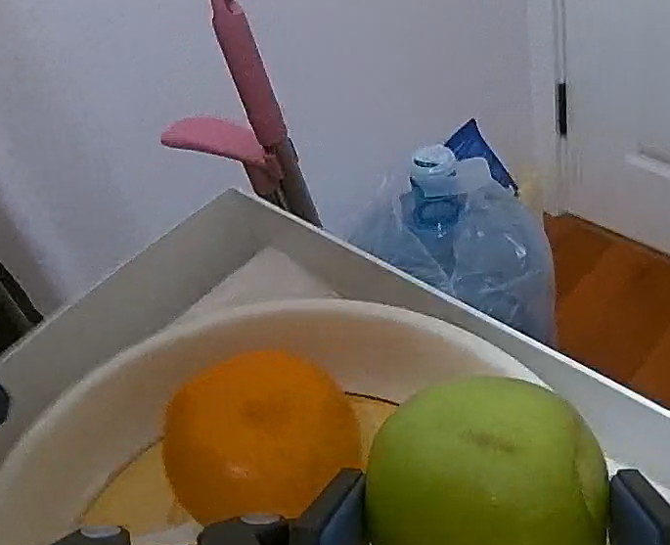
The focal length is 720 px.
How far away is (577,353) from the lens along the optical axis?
3.914 ft

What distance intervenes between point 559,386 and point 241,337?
0.353 ft

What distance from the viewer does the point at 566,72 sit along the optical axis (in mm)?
1216

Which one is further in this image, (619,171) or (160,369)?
(619,171)

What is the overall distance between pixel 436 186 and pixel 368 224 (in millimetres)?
274

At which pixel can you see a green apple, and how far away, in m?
[487, 494], 0.114 m

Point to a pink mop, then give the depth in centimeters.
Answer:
[250,103], 44.7 centimeters

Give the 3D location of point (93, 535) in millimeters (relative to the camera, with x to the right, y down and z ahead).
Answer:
(-34, 35, 91)

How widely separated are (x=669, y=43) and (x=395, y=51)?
0.431 meters

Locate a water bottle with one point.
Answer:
(466, 249)

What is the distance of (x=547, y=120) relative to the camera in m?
1.302

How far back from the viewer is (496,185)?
922 millimetres

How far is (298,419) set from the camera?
0.197m

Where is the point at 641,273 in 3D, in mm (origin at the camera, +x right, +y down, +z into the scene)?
(568, -2, 1276)

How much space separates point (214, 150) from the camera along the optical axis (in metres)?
0.495

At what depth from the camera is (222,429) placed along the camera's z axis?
0.194m

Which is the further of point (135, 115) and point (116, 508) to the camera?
point (135, 115)

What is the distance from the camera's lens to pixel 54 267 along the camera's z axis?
77.6 cm

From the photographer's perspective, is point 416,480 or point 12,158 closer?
point 416,480

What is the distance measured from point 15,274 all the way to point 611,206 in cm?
106.6

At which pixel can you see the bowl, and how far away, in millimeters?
(84, 396), 238 millimeters
